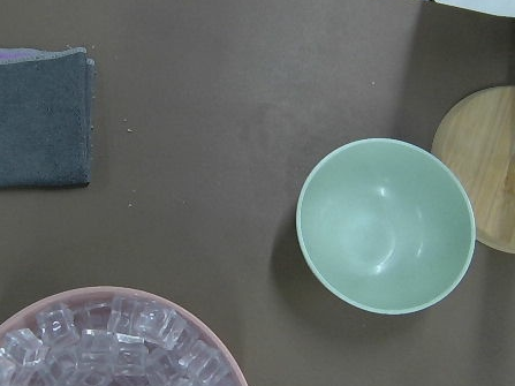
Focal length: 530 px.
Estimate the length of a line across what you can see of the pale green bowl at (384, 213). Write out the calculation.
Real size: about 13.4 cm
Edges: (321, 161), (450, 291)
Apparent size = sqrt((450 - 321)^2 + (291 - 161)^2) = 183 px
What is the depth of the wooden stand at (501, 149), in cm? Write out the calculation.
Real size: about 14.7 cm
Edges: (501, 86), (501, 250)
Apparent size = 250 - 86 = 164 px
Depth = focal length * real size / apparent size = 530 * 14.7 / 164 = 47.5 cm
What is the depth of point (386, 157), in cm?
42.4
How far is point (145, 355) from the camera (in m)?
0.36
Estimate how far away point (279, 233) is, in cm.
45.5
